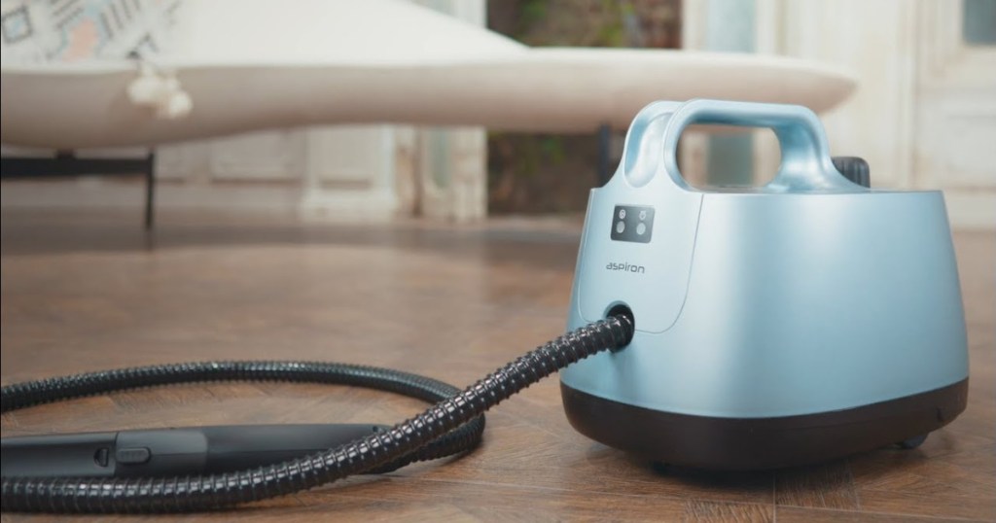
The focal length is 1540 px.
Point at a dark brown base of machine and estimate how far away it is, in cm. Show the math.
Pixel: (761, 432)
Endpoints: (579, 432), (964, 407)
Span in pixels = √((964 - 579)² + (432 - 407)²) = 386 px
Real span ≈ 28.6 cm
Distance from the camera = focal length · real span / span in pixels = 1540 · 28.6 / 386 = 114.1 cm
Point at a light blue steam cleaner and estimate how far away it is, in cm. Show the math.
Pixel: (764, 303)
Endpoints: (579, 270), (964, 342)
Span in pixels = √((964 - 579)² + (342 - 270)²) = 392 px
Real span ≈ 28.9 cm
Distance from the camera = focal length · real span / span in pixels = 1540 · 28.9 / 392 = 113.5 cm
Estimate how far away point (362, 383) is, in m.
1.46
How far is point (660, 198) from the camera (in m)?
1.13
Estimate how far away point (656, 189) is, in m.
1.14
